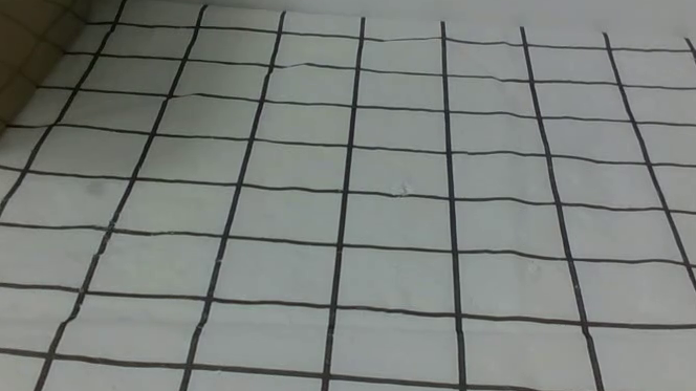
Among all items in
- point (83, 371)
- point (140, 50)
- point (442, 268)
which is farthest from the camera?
point (140, 50)

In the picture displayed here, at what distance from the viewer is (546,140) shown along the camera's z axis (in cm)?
46.7

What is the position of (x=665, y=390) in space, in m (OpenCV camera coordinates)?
(0.110, 0.068, 0.326)

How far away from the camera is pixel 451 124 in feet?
1.572

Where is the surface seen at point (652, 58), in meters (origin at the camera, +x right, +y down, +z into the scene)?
(0.174, -0.078, 0.549)

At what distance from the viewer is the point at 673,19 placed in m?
0.566

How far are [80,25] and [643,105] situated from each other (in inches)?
12.29

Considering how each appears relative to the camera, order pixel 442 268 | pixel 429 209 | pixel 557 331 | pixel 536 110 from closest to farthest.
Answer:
pixel 557 331, pixel 442 268, pixel 429 209, pixel 536 110

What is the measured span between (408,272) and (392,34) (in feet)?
0.746

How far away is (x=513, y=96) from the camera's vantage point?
0.505 meters

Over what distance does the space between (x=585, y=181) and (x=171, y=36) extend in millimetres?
257

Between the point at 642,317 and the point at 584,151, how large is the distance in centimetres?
12.2

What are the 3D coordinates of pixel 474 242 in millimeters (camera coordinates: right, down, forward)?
(53, 20, 396)

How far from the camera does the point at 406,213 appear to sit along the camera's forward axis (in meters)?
0.413

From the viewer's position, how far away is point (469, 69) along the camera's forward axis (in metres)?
0.530

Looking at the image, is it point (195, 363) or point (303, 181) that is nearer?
point (195, 363)

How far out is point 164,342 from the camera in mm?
340

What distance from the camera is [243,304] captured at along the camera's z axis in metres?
0.358

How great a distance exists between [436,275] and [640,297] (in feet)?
0.261

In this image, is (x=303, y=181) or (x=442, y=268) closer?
(x=442, y=268)

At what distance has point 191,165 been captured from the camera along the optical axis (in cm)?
44.1

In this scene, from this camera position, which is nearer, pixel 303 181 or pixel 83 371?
pixel 83 371

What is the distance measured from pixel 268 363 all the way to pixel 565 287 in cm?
12.3
